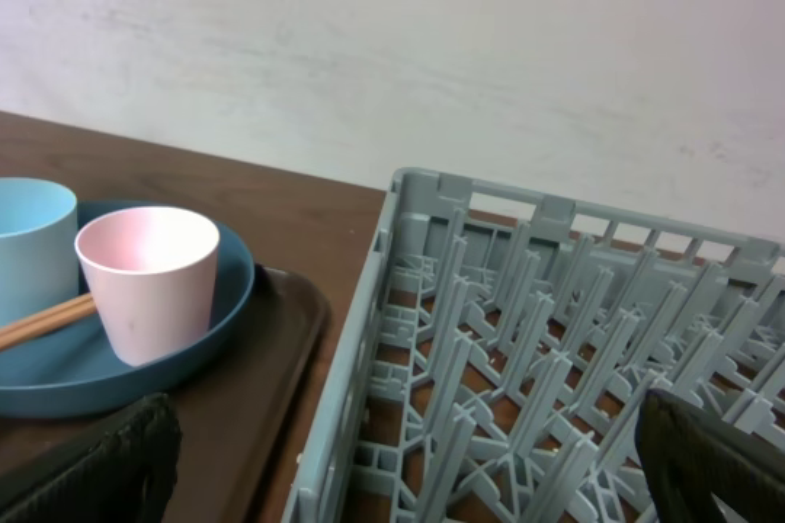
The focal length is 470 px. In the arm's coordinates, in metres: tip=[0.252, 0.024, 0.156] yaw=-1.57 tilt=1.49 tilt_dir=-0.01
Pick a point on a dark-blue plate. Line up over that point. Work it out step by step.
Dark-blue plate: at (50, 387)
Going straight down, the gripper lands: below the picture
Error right in the picture ≈ -0.150 m
Error up in the picture ≈ 0.095 m
Picture right, in the arm's axes = (cos(yaw), sin(yaw)) = (cos(-1.57), sin(-1.57)) = (0.001, -1.000)
Picture up, in the arm's axes = (-sin(yaw), cos(yaw)) = (1.000, 0.001)
Move = error right · picture right + error up · picture up = -0.150 · (0.001, -1.000) + 0.095 · (1.000, 0.001) = (0.095, 0.150) m
Target = tip + move = (0.252, 0.024) + (0.095, 0.150) = (0.347, 0.174) m
Length of the move = √(0.095² + 0.150²) = 0.178 m
Lined up before the move (within 0.02 m)? 0.178 ≥ 0.02, so no
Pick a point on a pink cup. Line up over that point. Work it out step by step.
Pink cup: at (147, 246)
Going straight down, the gripper lands: below the picture
Error right in the picture ≈ -0.151 m
Error up in the picture ≈ 0.201 m
Picture right, in the arm's axes = (cos(yaw), sin(yaw)) = (cos(-1.57), sin(-1.57)) = (0.001, -1.000)
Picture up, in the arm's axes = (-sin(yaw), cos(yaw)) = (1.000, 0.001)
Move = error right · picture right + error up · picture up = -0.151 · (0.001, -1.000) + 0.201 · (1.000, 0.001) = (0.201, 0.151) m
Target = tip + move = (0.252, 0.024) + (0.201, 0.151) = (0.453, 0.175) m
Length of the move = √(0.201² + 0.151²) = 0.251 m
Lined up before the move (within 0.02 m)? 0.251 ≥ 0.02, so no
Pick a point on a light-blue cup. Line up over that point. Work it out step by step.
Light-blue cup: at (5, 217)
Going straight down, the gripper lands: below the picture
Error right in the picture ≈ -0.240 m
Error up in the picture ≈ 0.202 m
Picture right, in the arm's axes = (cos(yaw), sin(yaw)) = (cos(-1.57), sin(-1.57)) = (0.001, -1.000)
Picture up, in the arm's axes = (-sin(yaw), cos(yaw)) = (1.000, 0.001)
Move = error right · picture right + error up · picture up = -0.240 · (0.001, -1.000) + 0.202 · (1.000, 0.001) = (0.202, 0.240) m
Target = tip + move = (0.252, 0.024) + (0.202, 0.240) = (0.454, 0.264) m
Length of the move = √(0.202² + 0.240²) = 0.314 m
Lined up before the move (within 0.02 m)? 0.314 ≥ 0.02, so no
